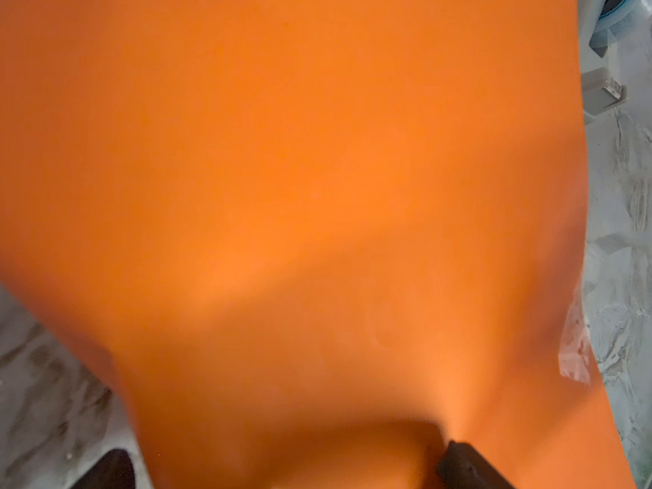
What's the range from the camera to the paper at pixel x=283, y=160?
7.6 centimetres
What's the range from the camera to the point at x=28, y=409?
10.3 centimetres
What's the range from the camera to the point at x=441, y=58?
9.7 centimetres
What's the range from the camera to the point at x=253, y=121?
7.4 centimetres
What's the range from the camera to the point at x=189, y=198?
6.9 centimetres
